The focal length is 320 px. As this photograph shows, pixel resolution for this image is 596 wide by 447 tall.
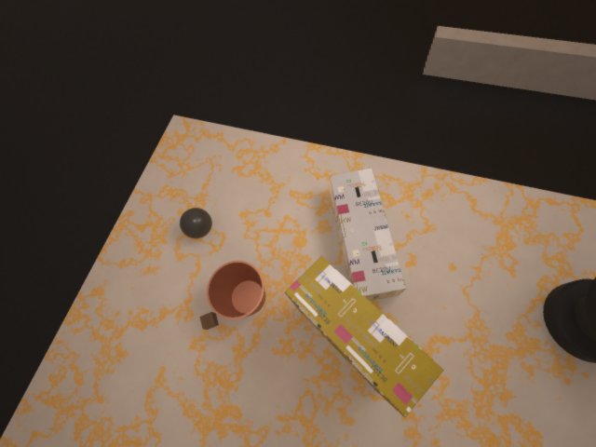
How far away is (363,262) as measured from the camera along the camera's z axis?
1.608 feet

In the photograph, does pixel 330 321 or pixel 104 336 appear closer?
pixel 330 321

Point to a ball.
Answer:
(196, 223)

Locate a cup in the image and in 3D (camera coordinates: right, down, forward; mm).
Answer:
(236,291), at (-107, 117, 557)

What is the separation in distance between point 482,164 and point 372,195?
107.5 centimetres

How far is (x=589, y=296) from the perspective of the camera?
1.388 ft

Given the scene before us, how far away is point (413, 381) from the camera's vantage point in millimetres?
309

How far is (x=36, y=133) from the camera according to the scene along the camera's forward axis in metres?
1.67

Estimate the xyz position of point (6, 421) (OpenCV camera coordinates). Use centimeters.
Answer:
(-105.7, 71.9, 116.9)

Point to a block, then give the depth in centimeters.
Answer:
(209, 320), 52.6 centimeters

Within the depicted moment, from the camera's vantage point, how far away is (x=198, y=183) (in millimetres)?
649

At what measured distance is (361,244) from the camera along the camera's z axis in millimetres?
500

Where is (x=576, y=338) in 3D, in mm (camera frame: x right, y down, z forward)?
(392, 162, 453)

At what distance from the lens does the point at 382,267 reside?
484 mm

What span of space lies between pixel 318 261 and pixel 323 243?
0.22 meters

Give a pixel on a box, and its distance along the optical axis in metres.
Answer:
(364,336), 0.328 metres

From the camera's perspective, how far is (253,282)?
559 millimetres

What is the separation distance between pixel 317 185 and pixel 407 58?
1344 mm

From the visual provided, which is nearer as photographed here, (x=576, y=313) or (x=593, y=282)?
(x=593, y=282)

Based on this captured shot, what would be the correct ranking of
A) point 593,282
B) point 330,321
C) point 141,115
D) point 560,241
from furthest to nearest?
point 141,115
point 560,241
point 593,282
point 330,321

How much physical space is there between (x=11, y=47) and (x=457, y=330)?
2737 mm
